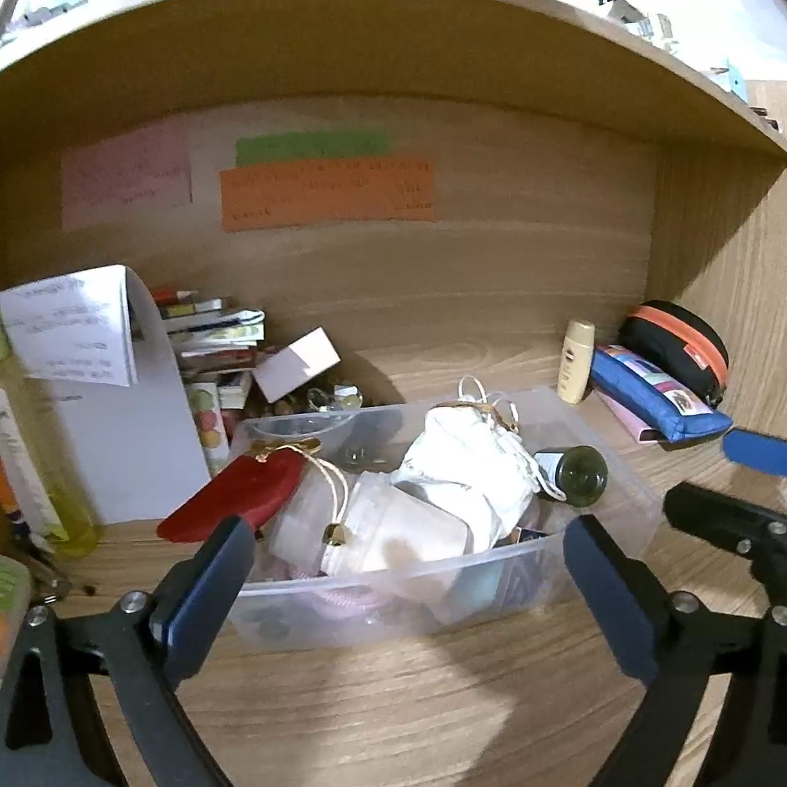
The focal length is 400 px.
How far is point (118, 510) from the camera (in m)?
0.269
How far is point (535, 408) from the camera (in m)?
0.336
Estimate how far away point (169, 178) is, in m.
0.272
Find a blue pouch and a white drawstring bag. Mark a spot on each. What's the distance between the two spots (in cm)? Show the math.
Blue pouch: at (626, 377), depth ≈ 39.7 cm
White drawstring bag: at (469, 464), depth ≈ 22.0 cm
Gap across the image ≈ 22.1 cm
Depth gap = 39.7 - 22.0 = 17.7 cm
Distance = √(gap across the image² + depth gap²) = √(22.1² + 17.7²) = 28.3 cm
